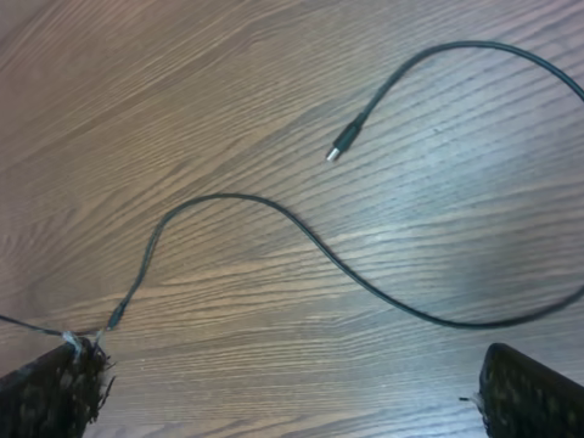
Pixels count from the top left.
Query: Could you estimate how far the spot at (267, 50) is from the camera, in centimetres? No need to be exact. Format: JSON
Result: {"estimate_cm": 38}
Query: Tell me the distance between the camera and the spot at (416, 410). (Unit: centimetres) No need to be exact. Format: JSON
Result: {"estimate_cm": 35}
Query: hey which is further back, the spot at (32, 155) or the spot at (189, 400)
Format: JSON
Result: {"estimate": "spot at (32, 155)"}
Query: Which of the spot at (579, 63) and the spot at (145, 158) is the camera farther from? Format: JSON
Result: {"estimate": "spot at (145, 158)"}
